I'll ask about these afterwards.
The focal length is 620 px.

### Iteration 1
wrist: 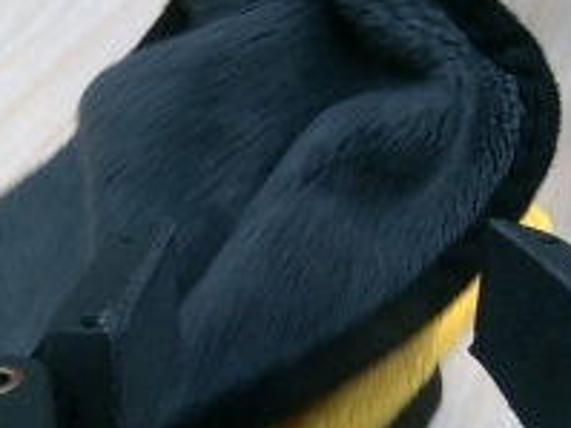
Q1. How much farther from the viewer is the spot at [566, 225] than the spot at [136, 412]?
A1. 0.133 metres

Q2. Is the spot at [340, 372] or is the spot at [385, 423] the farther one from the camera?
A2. the spot at [385, 423]


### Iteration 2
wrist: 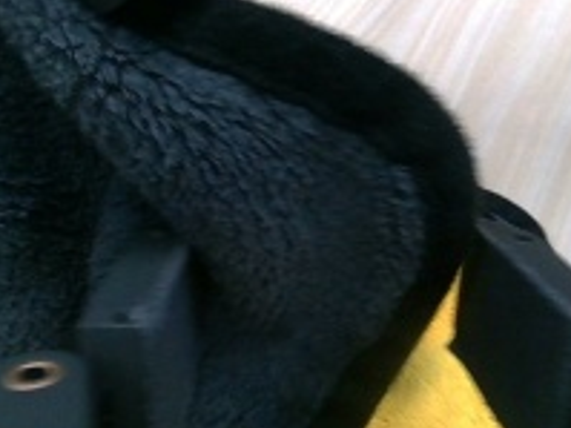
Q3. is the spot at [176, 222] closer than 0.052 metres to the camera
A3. no

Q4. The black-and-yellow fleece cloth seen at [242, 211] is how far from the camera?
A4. 0.094 metres


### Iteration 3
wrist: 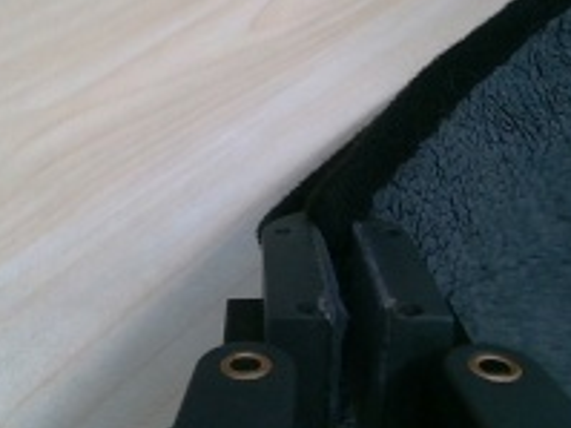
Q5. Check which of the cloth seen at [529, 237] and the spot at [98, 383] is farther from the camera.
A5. the cloth seen at [529, 237]


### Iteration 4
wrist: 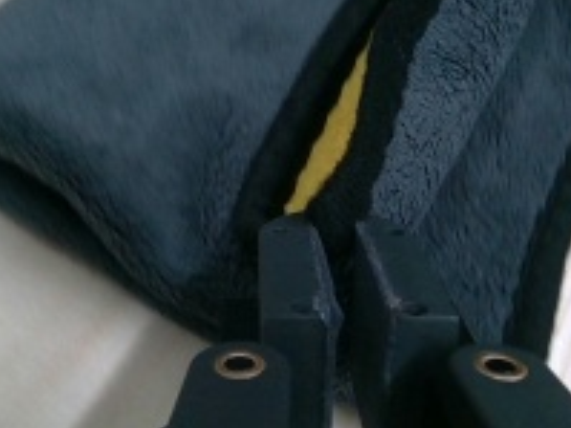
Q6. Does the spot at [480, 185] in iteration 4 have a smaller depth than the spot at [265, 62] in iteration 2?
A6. no

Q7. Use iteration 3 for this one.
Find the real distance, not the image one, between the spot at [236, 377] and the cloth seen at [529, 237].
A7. 0.122 metres

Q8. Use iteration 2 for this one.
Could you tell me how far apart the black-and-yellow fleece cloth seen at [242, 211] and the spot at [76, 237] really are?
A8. 0.032 metres

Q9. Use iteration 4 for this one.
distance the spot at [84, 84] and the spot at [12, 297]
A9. 0.048 metres

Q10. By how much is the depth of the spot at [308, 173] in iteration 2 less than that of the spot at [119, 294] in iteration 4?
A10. 0.041 metres

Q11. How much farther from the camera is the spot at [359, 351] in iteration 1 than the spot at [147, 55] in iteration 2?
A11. 0.041 metres

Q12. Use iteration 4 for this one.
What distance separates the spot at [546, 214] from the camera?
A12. 0.171 metres

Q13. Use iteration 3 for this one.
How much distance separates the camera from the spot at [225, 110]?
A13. 0.180 metres

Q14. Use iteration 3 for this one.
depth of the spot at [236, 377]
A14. 0.069 metres

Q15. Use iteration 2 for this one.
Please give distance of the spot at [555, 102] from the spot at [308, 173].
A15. 0.237 metres

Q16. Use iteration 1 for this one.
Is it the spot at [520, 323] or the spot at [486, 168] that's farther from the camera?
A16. the spot at [486, 168]

